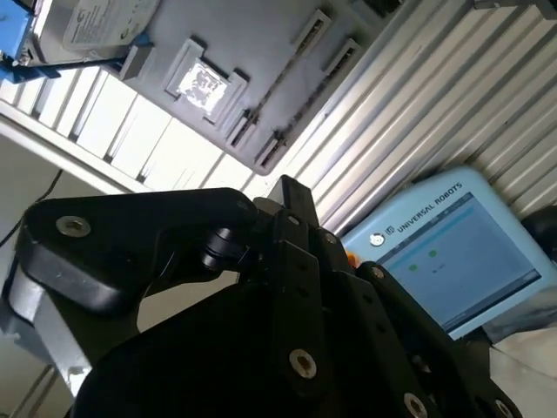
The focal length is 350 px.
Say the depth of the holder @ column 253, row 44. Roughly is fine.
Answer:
Roughly 31 centimeters from the viewpoint.
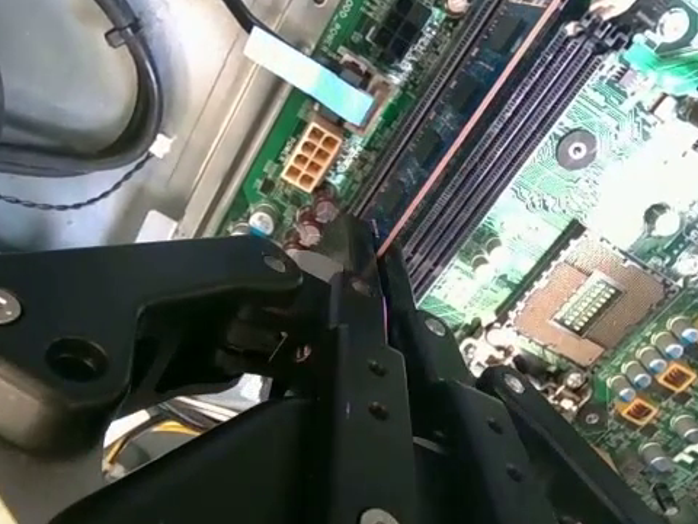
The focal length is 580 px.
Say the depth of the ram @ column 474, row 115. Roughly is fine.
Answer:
Roughly 16 centimeters from the viewpoint.
